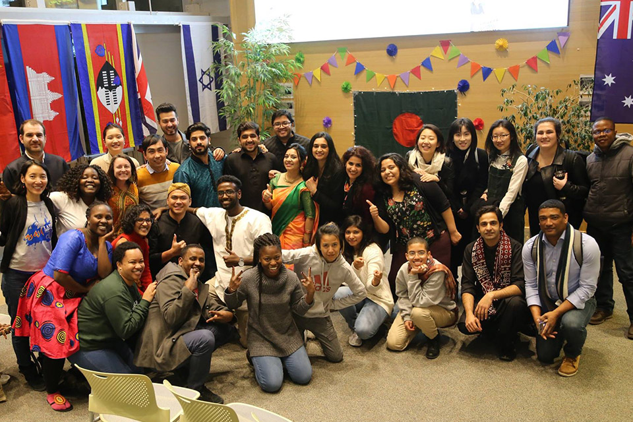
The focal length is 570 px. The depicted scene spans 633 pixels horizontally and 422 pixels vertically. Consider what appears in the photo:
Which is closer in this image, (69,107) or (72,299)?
(72,299)

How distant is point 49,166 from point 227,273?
1.45 meters

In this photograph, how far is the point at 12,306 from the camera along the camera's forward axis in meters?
3.67

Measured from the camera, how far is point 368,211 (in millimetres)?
4211

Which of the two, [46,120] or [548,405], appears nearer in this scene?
[548,405]

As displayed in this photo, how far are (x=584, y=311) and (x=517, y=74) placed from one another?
10.7 feet

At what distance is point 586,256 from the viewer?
3.54m

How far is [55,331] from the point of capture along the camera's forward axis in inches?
130

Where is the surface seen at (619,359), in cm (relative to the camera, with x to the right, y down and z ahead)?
(198, 97, 373)

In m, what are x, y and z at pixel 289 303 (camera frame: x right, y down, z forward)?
(-0.17, 0.59, 3.64)

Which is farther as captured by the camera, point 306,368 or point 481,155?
point 481,155

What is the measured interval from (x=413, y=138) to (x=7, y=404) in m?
4.92

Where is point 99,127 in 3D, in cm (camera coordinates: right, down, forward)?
(-221, -85, 583)

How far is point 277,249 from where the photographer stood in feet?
11.6

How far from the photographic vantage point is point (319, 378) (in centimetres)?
369

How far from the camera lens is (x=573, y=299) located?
3.56 meters

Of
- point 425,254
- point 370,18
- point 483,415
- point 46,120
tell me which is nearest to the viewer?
point 483,415

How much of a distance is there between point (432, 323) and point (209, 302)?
4.91 feet

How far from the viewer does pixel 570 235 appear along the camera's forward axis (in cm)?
358

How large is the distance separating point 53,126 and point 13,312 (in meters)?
2.20

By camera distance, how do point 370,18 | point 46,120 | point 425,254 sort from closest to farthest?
point 425,254
point 46,120
point 370,18

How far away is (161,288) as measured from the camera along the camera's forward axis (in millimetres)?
3404

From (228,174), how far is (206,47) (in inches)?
140
